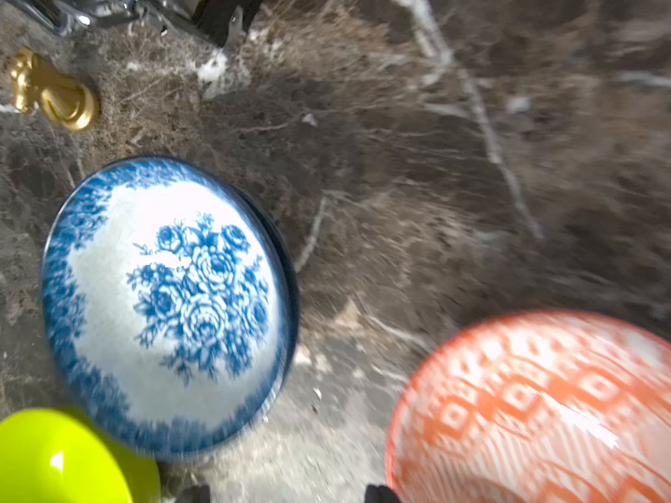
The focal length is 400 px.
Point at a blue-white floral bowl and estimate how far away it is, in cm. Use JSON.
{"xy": [170, 298], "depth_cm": 21.3}
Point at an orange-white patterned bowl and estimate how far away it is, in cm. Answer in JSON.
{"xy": [576, 467], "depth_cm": 17.4}
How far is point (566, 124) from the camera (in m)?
0.18
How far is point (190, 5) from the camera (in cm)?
17.7
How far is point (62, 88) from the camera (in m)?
0.23
